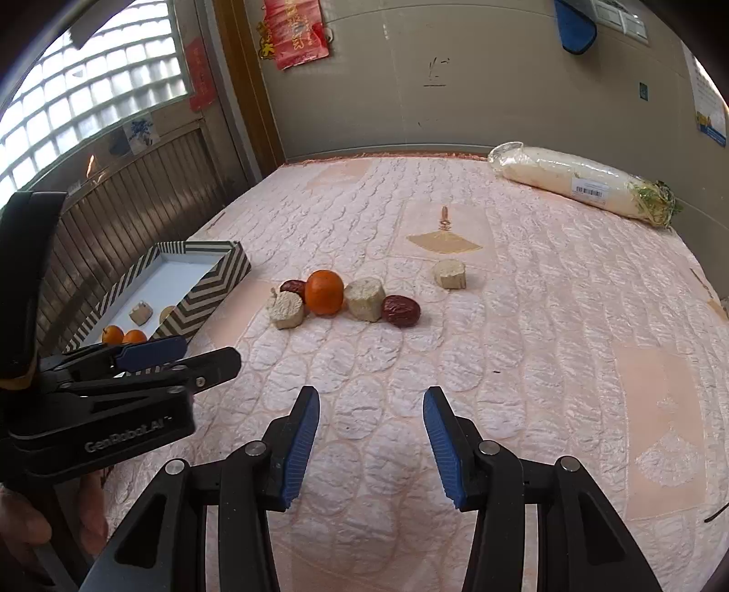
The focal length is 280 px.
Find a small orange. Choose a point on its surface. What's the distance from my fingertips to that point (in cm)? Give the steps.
Where the fingertips would meet: at (368, 400), depth ≈ 12.9 cm
Small orange: at (325, 286), depth ≈ 20.1 cm
Forward = object depth − fingertip depth = 20.1 − 12.9 = 7.2 cm
Right of the fingertips ≈ -3.1 cm
Down from the fingertips ≈ -6.3 cm
Total distance = √(forward² + right² + down²) = √(7.2² + (-3.1)² + (-6.3)²) = 10.1 cm
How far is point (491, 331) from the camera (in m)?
0.183
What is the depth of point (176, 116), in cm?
39.0
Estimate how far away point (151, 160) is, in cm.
38.4
